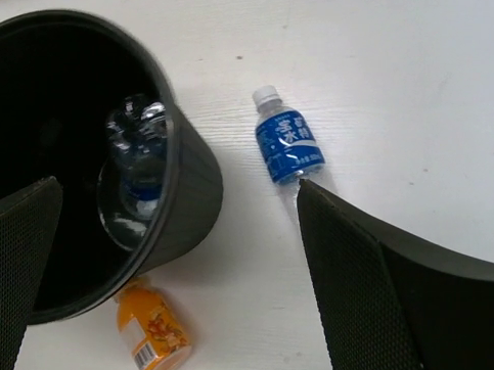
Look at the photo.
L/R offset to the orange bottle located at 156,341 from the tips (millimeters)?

35mm to the left.

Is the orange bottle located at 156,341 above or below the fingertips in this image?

Below.

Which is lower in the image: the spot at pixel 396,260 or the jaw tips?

The spot at pixel 396,260.

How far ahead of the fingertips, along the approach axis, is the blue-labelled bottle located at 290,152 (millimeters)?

194mm.

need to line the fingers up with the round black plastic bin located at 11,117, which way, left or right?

Left.

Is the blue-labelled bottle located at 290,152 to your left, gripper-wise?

No.

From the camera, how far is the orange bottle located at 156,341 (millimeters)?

439mm.

